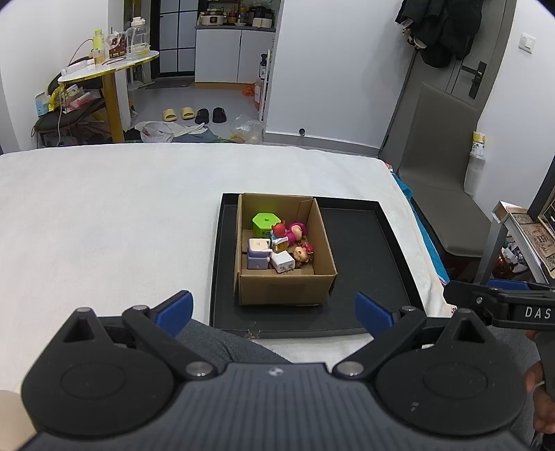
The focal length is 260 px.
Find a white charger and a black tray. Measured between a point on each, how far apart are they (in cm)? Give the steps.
White charger: at (283, 262), depth ≈ 47.1 cm
Black tray: at (360, 263), depth ≈ 54.3 cm
Offset across the image ≈ 17.2 cm
Depth offset = 54.3 − 47.1 = 7.2 cm
Total distance = √(offset across the image² + depth offset²) = √(17.2² + 7.2²) = 18.6 cm
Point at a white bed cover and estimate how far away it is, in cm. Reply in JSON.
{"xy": [103, 222], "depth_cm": 52.7}
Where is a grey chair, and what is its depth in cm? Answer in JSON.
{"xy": [441, 166], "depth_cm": 91.2}
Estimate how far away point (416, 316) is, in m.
0.085
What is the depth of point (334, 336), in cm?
42.4
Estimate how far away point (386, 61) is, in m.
1.284
